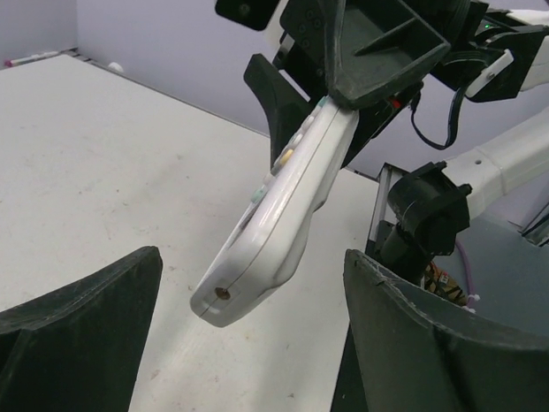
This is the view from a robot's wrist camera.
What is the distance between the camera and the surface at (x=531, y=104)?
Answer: 0.646 meters
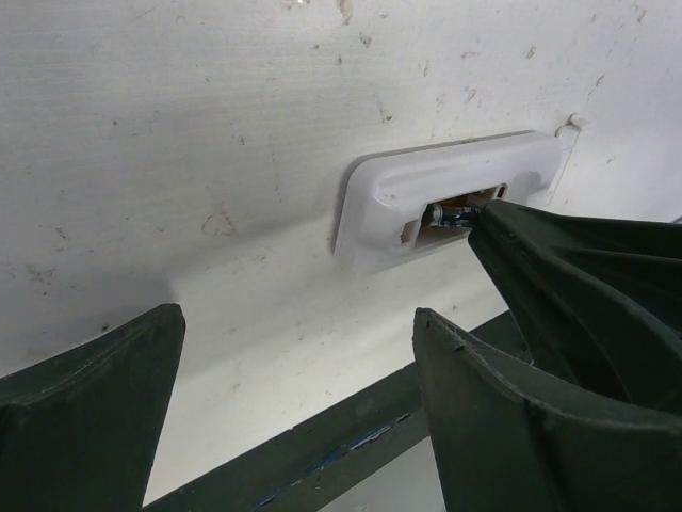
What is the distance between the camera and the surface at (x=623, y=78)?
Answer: 0.272 meters
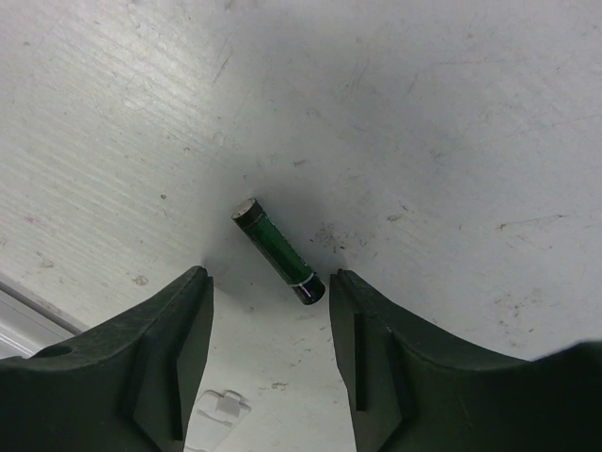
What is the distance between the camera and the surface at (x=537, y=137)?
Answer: 0.123 meters
